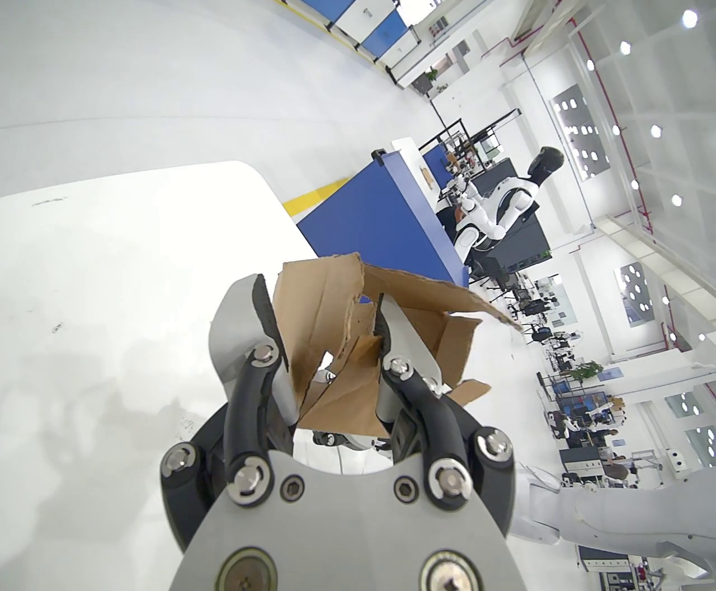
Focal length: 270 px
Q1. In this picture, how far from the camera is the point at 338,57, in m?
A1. 3.90 metres

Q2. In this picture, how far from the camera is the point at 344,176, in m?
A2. 2.55 metres

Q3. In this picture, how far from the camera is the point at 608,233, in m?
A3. 5.93 metres

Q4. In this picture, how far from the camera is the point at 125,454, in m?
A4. 0.25 metres

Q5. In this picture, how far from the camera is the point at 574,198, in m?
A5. 6.06 metres

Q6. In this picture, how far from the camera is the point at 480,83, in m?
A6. 6.11 metres

